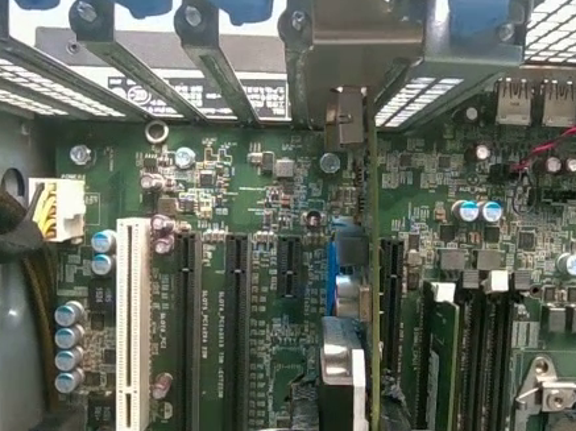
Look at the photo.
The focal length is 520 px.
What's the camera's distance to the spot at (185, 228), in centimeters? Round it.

Roughly 21 centimeters

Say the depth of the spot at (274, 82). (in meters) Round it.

Roughly 0.21 meters

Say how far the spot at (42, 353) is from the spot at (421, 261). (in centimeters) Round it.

Roughly 16 centimeters

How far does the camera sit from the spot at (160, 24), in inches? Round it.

Roughly 8 inches

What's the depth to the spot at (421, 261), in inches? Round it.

Roughly 8 inches

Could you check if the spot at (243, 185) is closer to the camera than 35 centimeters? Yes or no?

Yes

